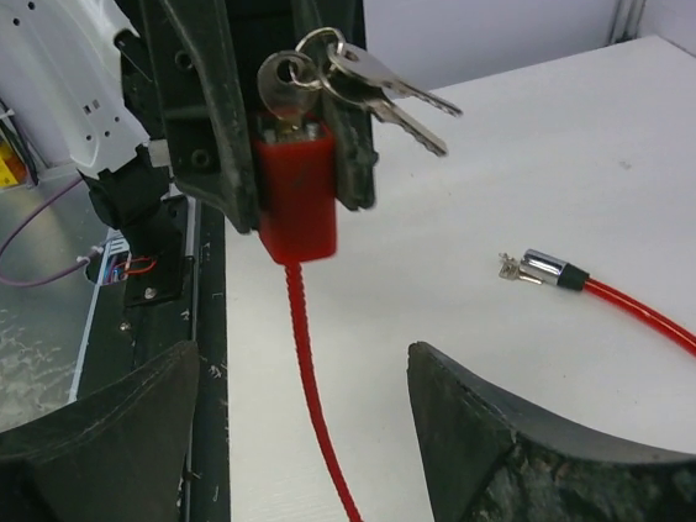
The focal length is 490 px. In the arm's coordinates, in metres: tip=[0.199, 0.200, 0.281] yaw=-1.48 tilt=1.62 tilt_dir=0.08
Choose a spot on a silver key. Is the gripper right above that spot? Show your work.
Silver key: at (354, 62)
Spot straight below the gripper: (303, 350)
Error right in the image ≈ 0.026 m
Error up in the image ≈ 0.021 m
Image right, in the arm's axes = (cos(yaw), sin(yaw)) = (cos(-1.48), sin(-1.48)) = (0.091, -0.996)
Image up, in the arm's axes = (-sin(yaw), cos(yaw)) = (0.996, 0.091)
Move = error right × image right + error up × image up = 0.026 × (0.091, -0.996) + 0.021 × (0.996, 0.091) = (0.023, -0.024) m
Goal = tip + move = (0.199, 0.200) + (0.023, -0.024) = (0.222, 0.176) m
Distance to move = √(0.023² + (-0.024)²) = 0.033 m
Lined up (within 0.02 m)? 0.033 ≥ 0.02, so no
